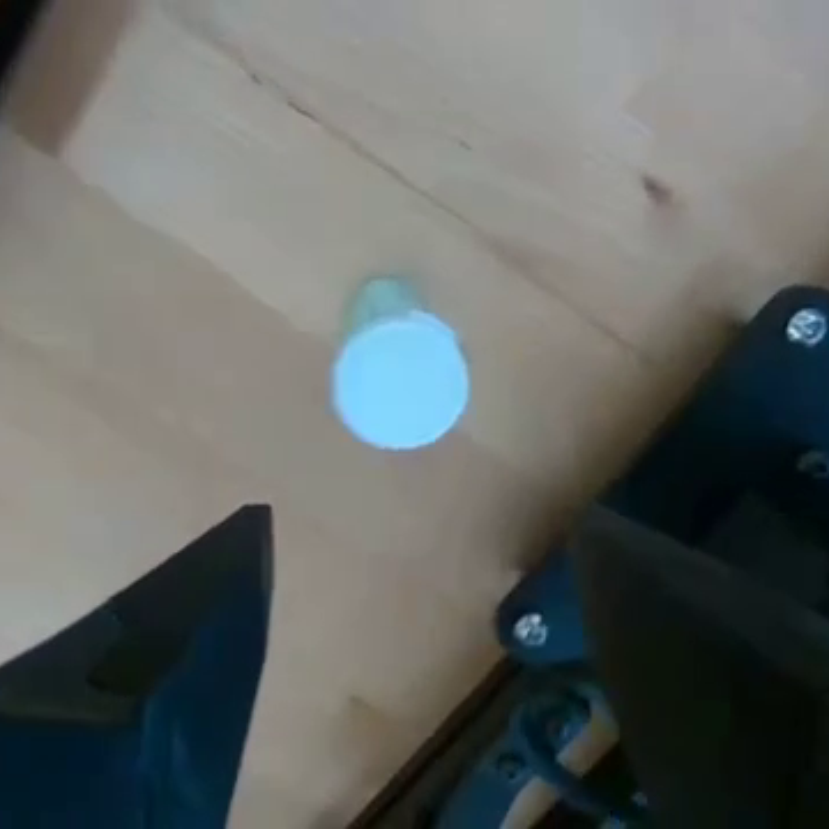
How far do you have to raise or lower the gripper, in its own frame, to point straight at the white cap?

up 0.012 m

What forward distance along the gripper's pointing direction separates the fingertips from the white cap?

roughly 0.043 m

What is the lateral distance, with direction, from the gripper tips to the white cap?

left 0.003 m

